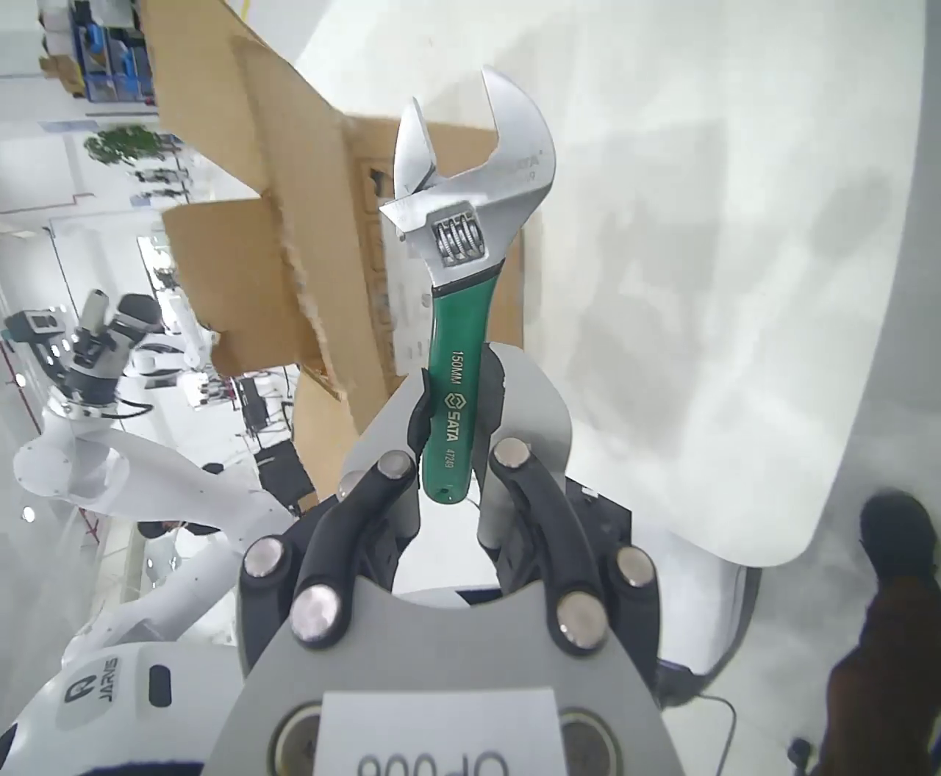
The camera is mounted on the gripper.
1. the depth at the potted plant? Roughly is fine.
About 4.3 m
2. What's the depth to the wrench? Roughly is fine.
About 0.1 m
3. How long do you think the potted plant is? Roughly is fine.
About 1.1 m
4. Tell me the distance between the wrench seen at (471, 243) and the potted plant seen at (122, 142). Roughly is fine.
About 6.8 m
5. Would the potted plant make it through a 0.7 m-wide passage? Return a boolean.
True
